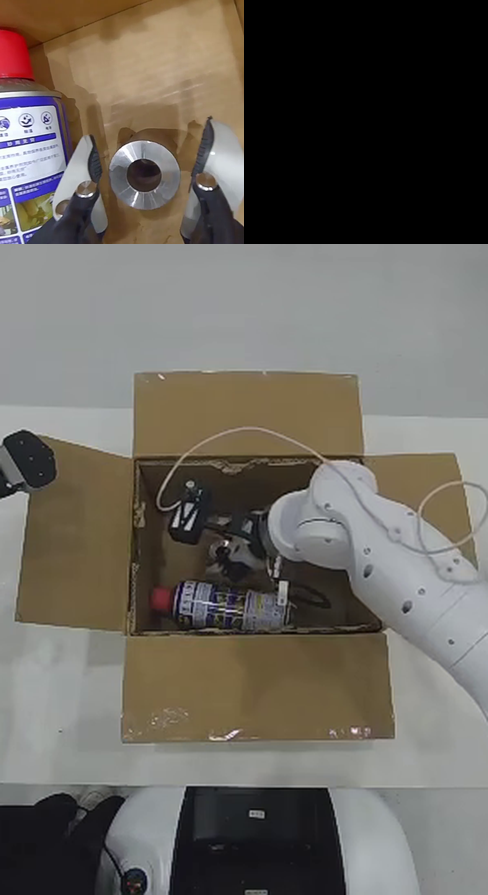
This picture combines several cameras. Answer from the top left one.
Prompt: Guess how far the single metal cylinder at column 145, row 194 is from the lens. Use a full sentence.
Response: In camera coordinates, the single metal cylinder at column 145, row 194 has a depth of 11 cm.

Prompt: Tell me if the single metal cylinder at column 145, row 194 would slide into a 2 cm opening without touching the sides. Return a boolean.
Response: False

